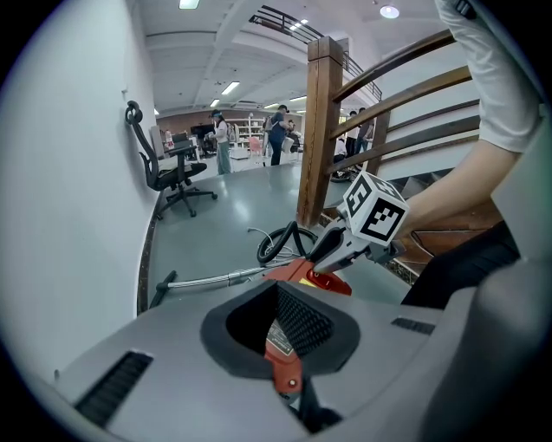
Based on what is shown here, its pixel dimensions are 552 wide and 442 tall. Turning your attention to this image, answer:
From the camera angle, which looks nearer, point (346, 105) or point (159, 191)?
point (159, 191)

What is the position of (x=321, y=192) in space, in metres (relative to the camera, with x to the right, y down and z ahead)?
(0.328, -0.201, 0.896)

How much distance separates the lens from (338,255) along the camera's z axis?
20.8 cm

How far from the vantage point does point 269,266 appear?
720mm

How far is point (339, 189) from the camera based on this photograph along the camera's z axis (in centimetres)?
178.1

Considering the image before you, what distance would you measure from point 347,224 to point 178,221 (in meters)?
1.394

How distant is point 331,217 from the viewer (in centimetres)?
99.6

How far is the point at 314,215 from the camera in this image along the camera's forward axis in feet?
3.304

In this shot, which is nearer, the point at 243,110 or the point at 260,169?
the point at 260,169

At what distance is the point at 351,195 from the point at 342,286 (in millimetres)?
187

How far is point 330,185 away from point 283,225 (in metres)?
1.241

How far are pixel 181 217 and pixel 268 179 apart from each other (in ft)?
4.465

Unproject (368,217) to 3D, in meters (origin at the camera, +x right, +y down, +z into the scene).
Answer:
(0.116, -0.005, 0.145)

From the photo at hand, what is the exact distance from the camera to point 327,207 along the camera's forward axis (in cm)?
99.8

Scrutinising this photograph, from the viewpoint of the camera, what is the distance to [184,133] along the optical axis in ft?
11.007

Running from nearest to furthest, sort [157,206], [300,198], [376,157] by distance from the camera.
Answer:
[376,157]
[300,198]
[157,206]

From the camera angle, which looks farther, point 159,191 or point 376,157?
point 159,191

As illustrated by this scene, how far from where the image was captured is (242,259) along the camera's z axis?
0.803 meters

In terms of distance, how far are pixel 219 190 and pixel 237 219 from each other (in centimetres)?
81.4

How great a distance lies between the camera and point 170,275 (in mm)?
629

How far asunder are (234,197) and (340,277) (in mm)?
1365

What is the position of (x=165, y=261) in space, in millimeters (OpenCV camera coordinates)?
(-768, 283, 729)

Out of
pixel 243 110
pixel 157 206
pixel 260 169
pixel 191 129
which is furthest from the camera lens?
pixel 243 110
